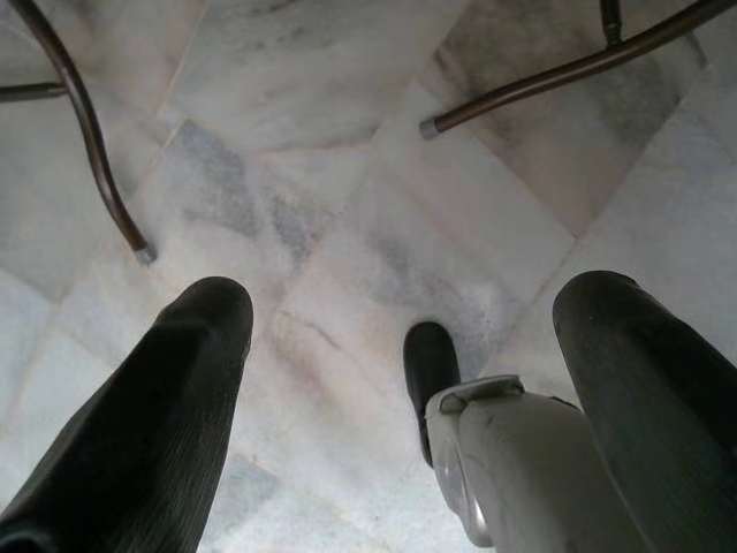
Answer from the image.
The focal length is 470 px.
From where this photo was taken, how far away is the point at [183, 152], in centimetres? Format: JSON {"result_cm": 63.8}
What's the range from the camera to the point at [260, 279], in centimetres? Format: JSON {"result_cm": 62.7}
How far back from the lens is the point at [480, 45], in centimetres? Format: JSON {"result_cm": 62.4}
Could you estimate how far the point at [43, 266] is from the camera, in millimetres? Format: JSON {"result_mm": 642}
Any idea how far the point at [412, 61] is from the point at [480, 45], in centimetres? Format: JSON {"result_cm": 9.4}
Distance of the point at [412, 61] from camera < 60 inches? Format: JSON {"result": true}
